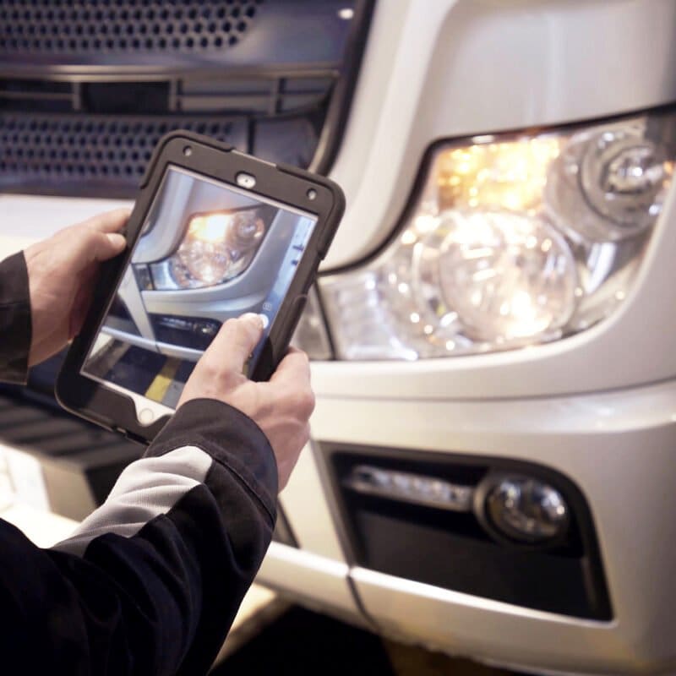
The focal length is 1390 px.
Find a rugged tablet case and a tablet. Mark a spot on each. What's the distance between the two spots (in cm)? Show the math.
Rugged tablet case: pixel (111, 272), depth ≈ 98.7 cm
Tablet: pixel (195, 278), depth ≈ 98.3 cm
Difference across the image ≈ 6.0 cm
Depth difference = 98.7 - 98.3 = 0.4 cm
Distance = sqrt(difference across the image^2 + depth difference^2) = sqrt(6.0^2 + 0.4^2) = 6.0 cm
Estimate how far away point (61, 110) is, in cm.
116.0
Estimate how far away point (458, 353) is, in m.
0.988
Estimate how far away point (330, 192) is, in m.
0.927
